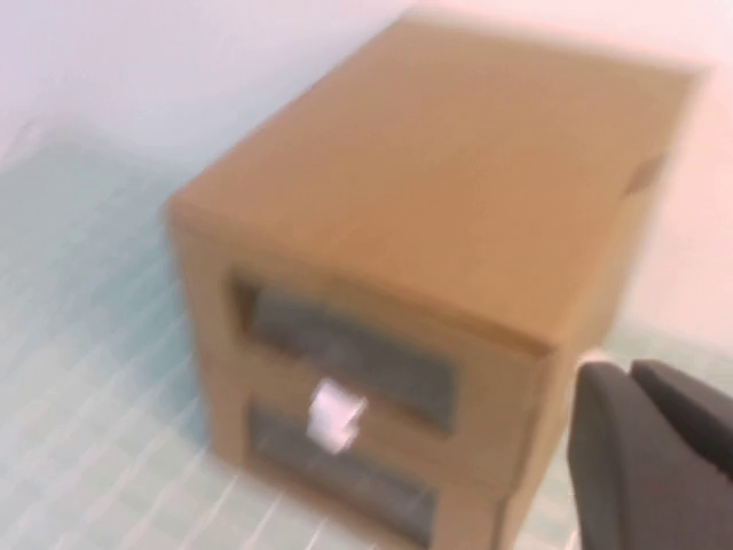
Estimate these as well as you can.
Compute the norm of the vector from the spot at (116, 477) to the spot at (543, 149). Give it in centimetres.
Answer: 49.2
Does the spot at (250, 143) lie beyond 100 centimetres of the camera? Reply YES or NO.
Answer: NO
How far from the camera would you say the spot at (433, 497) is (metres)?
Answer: 0.523
